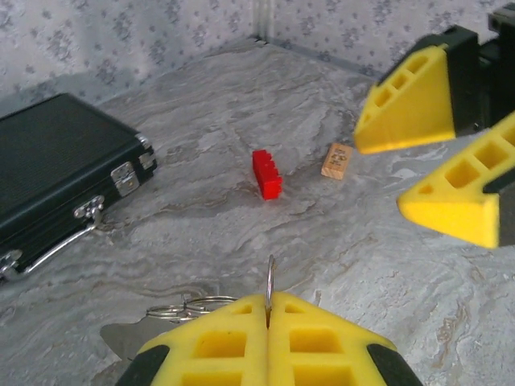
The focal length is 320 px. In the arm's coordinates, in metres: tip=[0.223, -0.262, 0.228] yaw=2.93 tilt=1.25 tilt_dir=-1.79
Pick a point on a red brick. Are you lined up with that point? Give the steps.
Red brick: at (265, 172)
Going straight down, the gripper lands: below the picture
Offset right in the picture ≈ 0.003 m
Offset up in the picture ≈ 0.262 m
Picture right, in the arm's axes = (cos(yaw), sin(yaw)) = (cos(2.93), sin(2.93)) = (-0.978, 0.210)
Picture up, in the arm's axes = (-sin(yaw), cos(yaw)) = (-0.210, -0.978)
Move = offset right * picture right + offset up * picture up = 0.003 * (-0.978, 0.210) + 0.262 * (-0.210, -0.978) = (-0.058, -0.256) m
Target = tip + move = (0.223, -0.262) + (-0.058, -0.256) = (0.165, -0.518) m
Length of the move = sqrt((-0.058)^2 + (-0.256)^2) = 0.262 m
Lined up (within 0.02 m)? 0.262 >= 0.02, so no
